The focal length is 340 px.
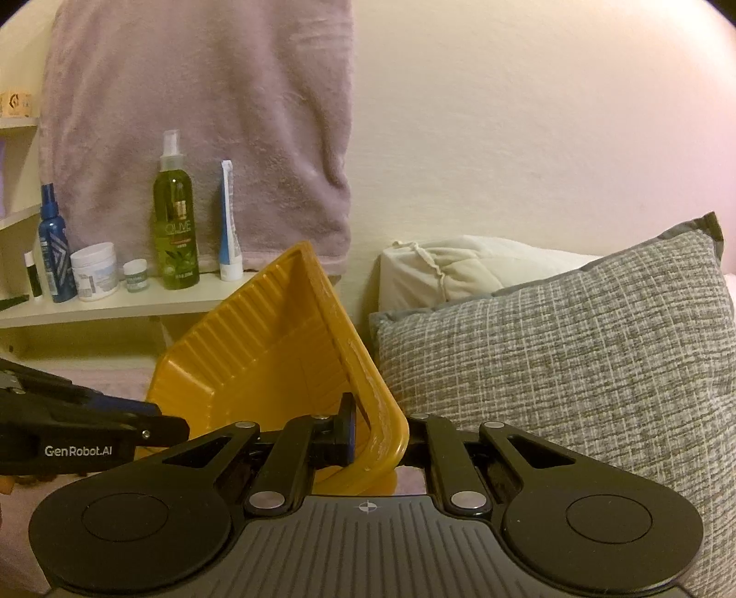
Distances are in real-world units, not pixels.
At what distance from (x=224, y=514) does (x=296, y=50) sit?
1.357 feet

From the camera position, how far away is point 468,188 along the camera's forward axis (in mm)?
468

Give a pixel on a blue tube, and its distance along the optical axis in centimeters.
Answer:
(228,221), 33.5 centimeters

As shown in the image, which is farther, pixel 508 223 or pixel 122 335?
pixel 508 223

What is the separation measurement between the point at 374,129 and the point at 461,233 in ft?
0.668

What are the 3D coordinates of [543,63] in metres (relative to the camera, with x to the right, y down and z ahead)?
(0.290, -0.411, 0.389)

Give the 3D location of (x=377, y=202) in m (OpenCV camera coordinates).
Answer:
(0.016, -0.153, 0.447)

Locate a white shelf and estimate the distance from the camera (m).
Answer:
(115, 303), 0.308 m

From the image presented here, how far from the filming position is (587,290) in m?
0.250

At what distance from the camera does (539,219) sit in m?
0.517

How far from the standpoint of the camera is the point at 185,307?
0.322m

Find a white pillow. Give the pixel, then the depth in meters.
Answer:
(451,267), 0.381 meters

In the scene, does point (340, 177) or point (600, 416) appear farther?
point (340, 177)

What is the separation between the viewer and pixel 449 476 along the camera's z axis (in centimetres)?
6.3

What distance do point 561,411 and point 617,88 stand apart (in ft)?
2.188

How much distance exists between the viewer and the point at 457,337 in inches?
11.88

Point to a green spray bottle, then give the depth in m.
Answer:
[175,221], 0.316 m

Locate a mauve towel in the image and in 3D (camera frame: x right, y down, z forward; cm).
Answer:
(198, 114), at (-18.8, -22.4, 30.1)

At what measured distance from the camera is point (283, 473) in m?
0.064

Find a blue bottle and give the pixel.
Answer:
(53, 248)

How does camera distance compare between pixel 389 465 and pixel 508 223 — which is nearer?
pixel 389 465

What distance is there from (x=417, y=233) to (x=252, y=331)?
285 millimetres

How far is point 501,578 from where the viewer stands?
0.113 ft
